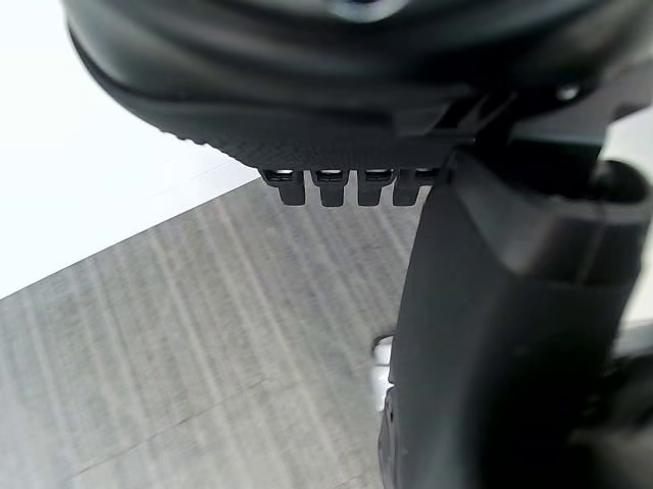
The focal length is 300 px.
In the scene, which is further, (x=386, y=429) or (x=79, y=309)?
(x=79, y=309)

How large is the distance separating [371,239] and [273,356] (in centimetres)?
32.7

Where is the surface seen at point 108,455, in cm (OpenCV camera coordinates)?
(-46.1, 39.2, 60.1)

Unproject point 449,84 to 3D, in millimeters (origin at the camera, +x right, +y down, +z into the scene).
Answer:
(16, -26, 46)

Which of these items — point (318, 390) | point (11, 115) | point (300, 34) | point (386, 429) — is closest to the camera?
point (300, 34)

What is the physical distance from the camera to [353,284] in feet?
2.173

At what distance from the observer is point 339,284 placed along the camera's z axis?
0.664 meters

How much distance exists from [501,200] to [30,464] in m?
0.963

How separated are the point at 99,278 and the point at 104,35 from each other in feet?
2.688

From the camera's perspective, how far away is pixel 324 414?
0.607 metres

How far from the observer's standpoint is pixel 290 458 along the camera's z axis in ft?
1.940

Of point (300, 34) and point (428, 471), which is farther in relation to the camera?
point (428, 471)

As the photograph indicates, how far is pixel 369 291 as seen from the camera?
657mm

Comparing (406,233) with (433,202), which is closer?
(433,202)

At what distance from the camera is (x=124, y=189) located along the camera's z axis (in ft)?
1.901

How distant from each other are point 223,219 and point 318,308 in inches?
11.98

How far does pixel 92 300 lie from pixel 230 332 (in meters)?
0.322

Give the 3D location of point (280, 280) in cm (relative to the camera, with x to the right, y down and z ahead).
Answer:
(-13.3, 4.7, 67.0)

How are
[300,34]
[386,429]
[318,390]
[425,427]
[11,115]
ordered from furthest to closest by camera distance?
[318,390] > [11,115] > [386,429] > [425,427] > [300,34]

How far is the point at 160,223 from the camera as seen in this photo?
2.339 feet

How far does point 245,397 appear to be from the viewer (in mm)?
618

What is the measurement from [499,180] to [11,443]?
0.990 metres

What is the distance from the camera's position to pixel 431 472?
0.068 m
